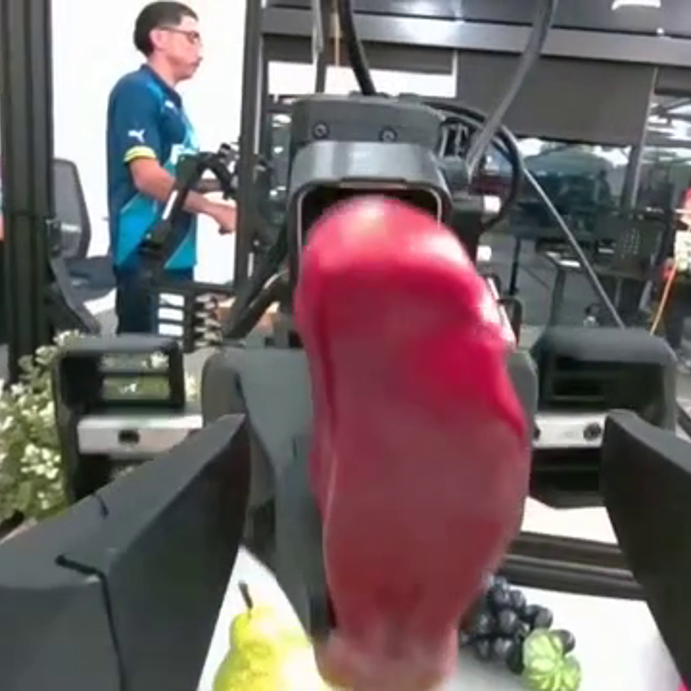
Query: Would the green pear located at [271, 661] remain out ahead of the end effector after it moves 14 in forward?
Result: No
Query: To grab the green pear located at [271, 661], do I steer left or right?
Result: Left
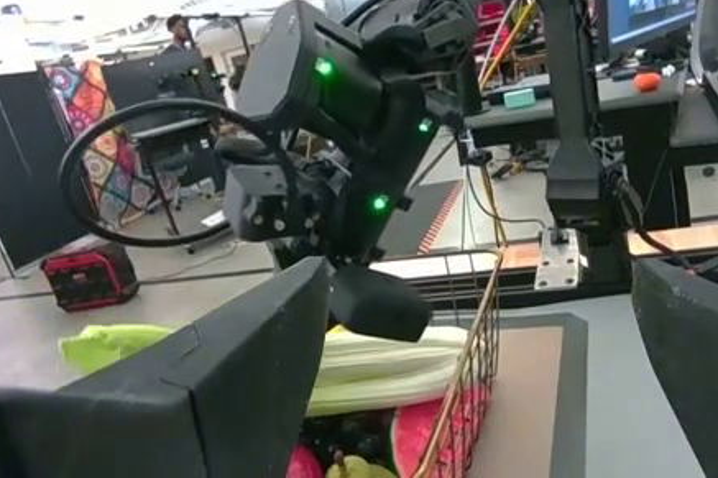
Query: Would the watermelon slice located at [414, 421] remain out ahead of the end effector after it moves 6 in forward?
Result: Yes
Query: To grab the watermelon slice located at [414, 421], do I steer left or right?
Result: Left
